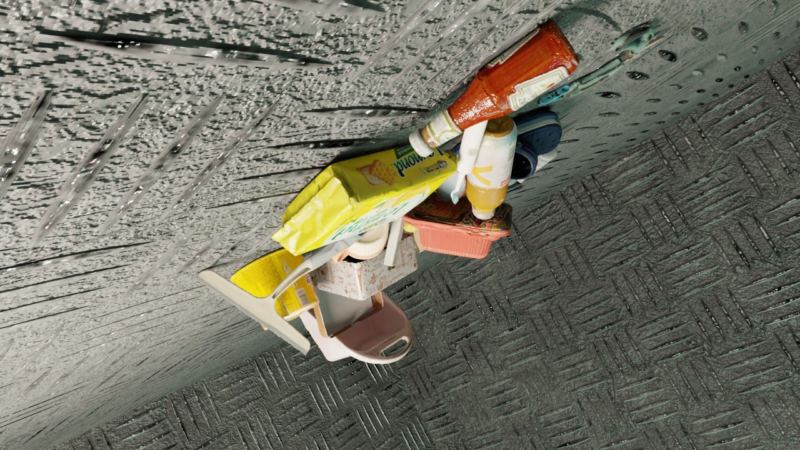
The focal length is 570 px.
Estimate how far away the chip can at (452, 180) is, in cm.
106.8
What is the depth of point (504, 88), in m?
0.62
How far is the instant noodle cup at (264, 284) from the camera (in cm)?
102.3
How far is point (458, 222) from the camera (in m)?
0.98
